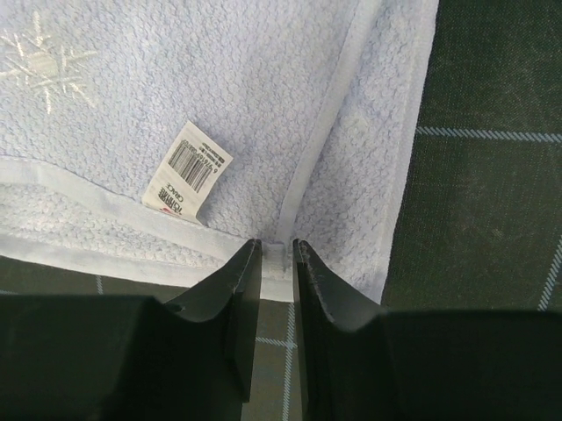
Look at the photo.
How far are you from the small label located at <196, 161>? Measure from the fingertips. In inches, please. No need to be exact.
2
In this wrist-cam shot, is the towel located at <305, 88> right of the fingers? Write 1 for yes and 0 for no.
1
